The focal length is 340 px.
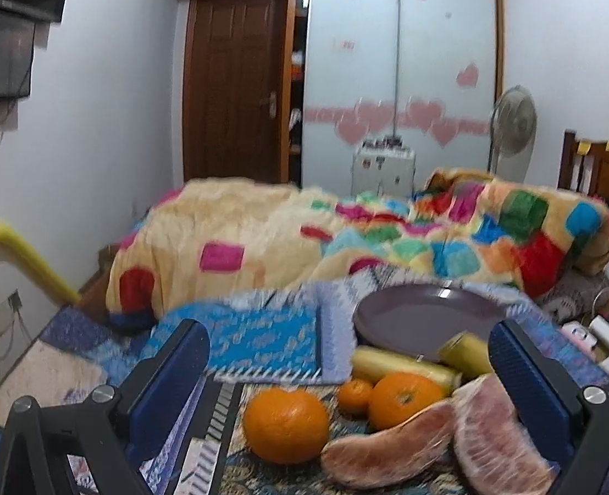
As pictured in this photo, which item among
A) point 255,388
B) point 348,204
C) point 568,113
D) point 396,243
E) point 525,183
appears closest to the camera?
point 255,388

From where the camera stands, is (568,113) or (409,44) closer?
(568,113)

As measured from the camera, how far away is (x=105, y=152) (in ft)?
5.345

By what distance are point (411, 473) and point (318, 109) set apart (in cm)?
217.5

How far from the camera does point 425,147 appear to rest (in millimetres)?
2142

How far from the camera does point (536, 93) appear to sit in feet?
5.192

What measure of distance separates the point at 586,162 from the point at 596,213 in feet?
3.434

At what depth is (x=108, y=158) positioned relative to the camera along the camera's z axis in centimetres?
166.5

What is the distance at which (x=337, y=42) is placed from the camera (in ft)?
6.307

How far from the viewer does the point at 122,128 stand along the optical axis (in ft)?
5.923

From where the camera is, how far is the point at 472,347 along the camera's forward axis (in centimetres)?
27.1

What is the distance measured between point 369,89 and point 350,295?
1861mm

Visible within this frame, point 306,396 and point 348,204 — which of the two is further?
point 348,204

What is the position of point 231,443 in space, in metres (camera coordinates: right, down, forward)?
(-0.066, 0.163, 0.245)

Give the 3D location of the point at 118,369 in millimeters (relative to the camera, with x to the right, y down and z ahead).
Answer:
(-331, 214, 500)

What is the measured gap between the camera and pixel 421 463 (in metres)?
0.194

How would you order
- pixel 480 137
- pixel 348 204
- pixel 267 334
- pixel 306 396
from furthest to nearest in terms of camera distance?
pixel 480 137 → pixel 348 204 → pixel 267 334 → pixel 306 396

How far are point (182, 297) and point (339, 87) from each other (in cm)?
184.7

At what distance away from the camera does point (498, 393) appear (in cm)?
19.9

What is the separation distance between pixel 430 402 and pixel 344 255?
17.10 inches

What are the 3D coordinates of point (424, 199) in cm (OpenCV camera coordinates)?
(46.6, -18.6, 125.1)

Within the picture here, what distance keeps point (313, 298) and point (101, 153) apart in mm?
1639
